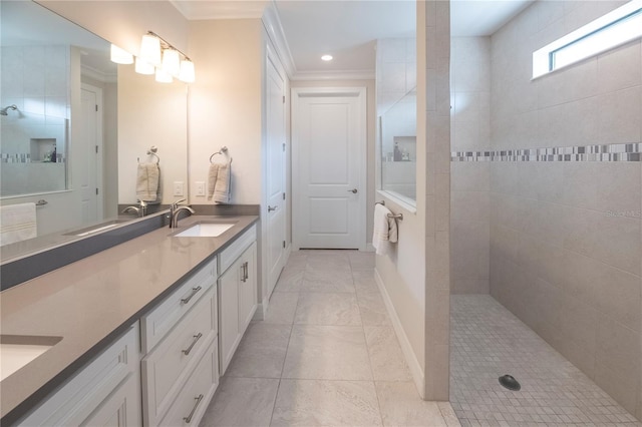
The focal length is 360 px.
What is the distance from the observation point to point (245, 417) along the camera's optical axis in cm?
172

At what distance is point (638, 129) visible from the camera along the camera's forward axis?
1705 mm

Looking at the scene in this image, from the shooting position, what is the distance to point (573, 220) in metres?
2.18

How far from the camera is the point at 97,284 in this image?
1208mm

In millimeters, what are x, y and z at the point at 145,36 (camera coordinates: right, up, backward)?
(-1065, 1078, -2174)

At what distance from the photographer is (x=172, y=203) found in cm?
264

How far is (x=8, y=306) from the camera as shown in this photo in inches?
40.3

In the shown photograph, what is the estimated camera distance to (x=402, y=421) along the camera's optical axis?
170 centimetres

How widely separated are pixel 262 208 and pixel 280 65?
1.87 meters

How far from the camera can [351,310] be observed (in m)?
3.04

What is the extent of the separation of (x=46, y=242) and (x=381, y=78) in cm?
311

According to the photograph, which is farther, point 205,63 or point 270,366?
point 205,63

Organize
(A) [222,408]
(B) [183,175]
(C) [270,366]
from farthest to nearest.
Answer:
1. (B) [183,175]
2. (C) [270,366]
3. (A) [222,408]

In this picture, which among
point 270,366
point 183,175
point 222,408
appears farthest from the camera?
point 183,175

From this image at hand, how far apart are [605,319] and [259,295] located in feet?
7.27

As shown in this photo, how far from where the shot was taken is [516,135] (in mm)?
2840

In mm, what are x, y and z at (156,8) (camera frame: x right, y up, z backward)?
(-1064, 1331, -2316)

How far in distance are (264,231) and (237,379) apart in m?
1.24

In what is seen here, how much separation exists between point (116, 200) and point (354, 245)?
3.71 meters

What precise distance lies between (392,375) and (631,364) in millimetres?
1161

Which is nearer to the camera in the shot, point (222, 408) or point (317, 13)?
point (222, 408)

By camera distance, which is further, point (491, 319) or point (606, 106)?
point (491, 319)

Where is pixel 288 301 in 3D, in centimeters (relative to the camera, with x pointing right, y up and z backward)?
(-30, -80, -325)
